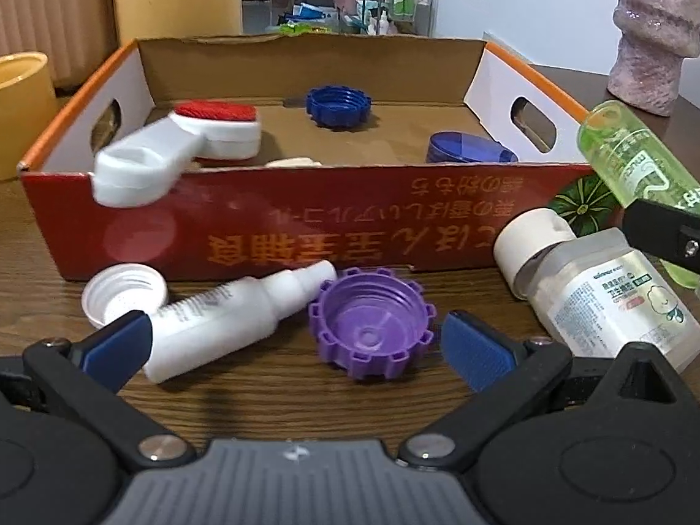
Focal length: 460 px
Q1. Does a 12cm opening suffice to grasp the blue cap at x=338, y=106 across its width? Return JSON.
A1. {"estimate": true}

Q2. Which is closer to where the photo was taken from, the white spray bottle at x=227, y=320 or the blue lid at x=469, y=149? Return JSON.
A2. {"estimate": "white spray bottle"}

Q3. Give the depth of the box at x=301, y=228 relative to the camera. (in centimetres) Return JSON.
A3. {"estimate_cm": 20.8}

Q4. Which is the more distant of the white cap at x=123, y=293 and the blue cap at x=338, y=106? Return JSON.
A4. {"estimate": "blue cap"}

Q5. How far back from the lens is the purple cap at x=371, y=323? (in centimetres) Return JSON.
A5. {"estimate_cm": 19.6}

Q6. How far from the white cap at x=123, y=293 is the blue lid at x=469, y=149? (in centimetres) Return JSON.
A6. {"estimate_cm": 23.4}

